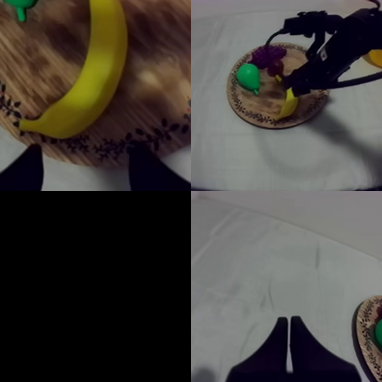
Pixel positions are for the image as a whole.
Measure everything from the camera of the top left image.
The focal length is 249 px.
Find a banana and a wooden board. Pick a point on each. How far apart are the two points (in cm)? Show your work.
Banana: at (99, 70), depth ≈ 18.5 cm
Wooden board: at (181, 62), depth ≈ 20.1 cm
Offset in the image plane ≈ 7.1 cm
Depth offset = 20.1 - 18.5 = 1.6 cm
Distance = √(offset in the image plane² + depth offset²) = √(7.1² + 1.6²) = 7.3 cm
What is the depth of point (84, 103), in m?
0.190
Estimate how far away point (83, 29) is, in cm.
21.9
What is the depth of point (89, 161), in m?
0.221
